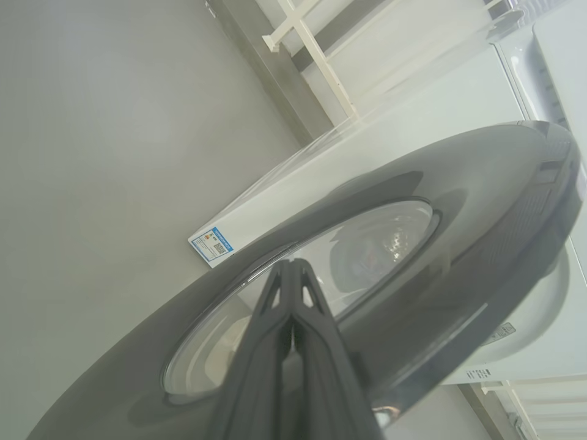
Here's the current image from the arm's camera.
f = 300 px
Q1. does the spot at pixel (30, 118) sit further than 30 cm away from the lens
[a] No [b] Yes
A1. b

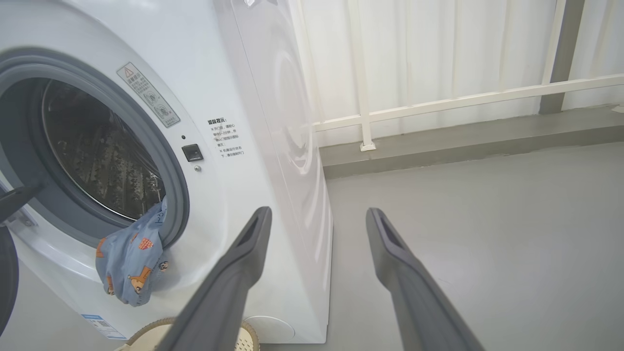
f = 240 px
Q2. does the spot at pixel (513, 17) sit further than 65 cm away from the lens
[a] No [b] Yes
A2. b

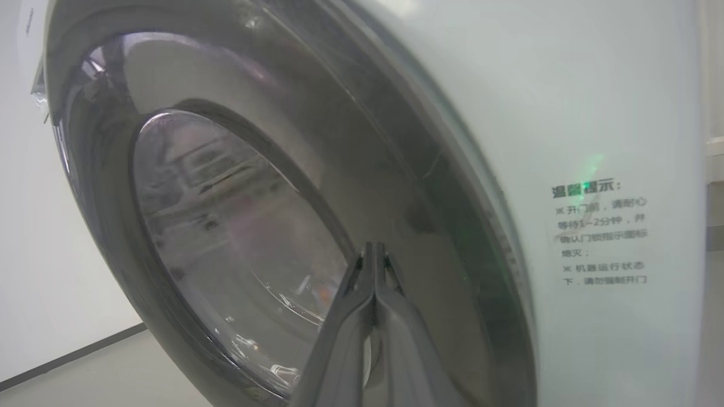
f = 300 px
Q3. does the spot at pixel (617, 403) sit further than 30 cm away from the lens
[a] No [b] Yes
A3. a

